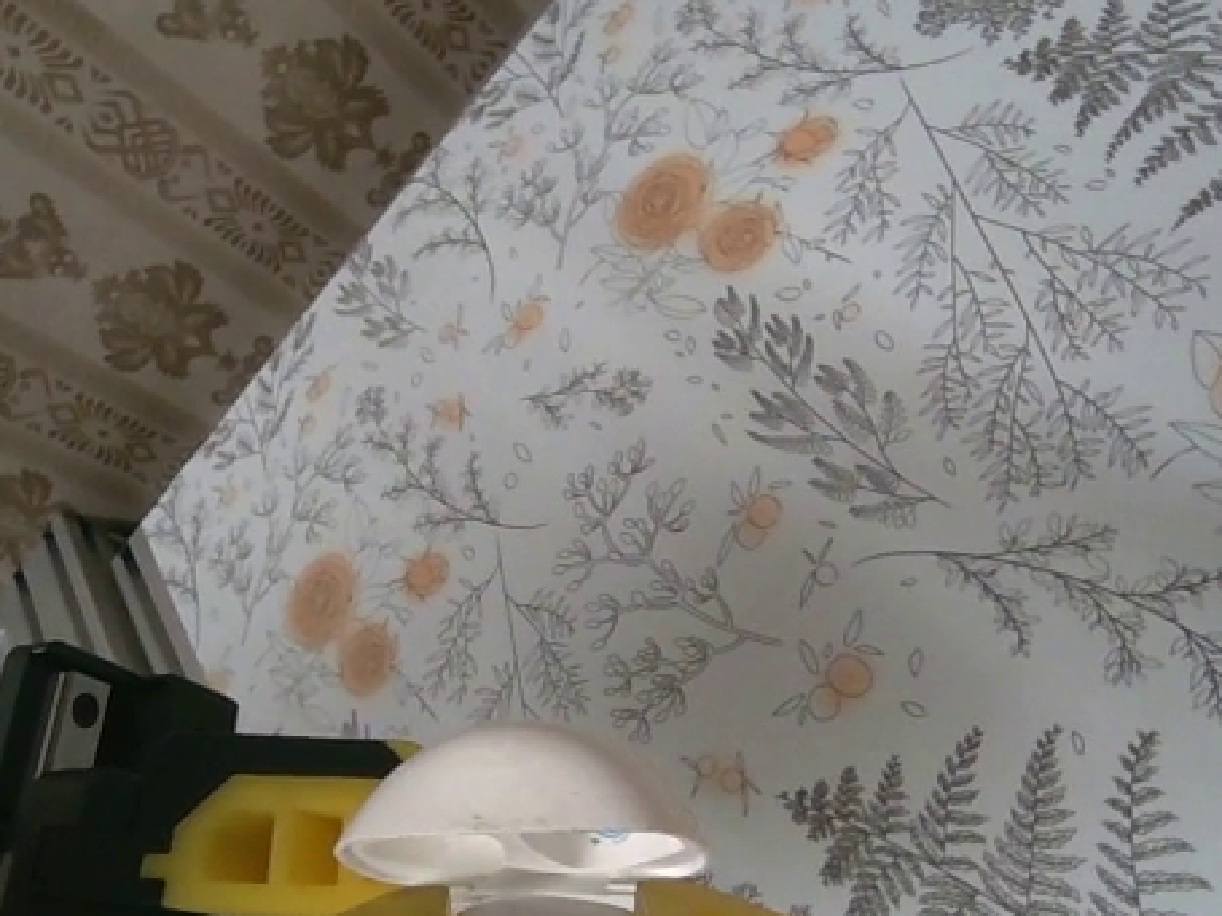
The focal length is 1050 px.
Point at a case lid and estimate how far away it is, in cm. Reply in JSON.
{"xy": [503, 807], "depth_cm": 12.3}
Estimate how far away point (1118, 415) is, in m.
0.263
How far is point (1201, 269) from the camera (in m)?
0.263
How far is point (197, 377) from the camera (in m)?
0.585
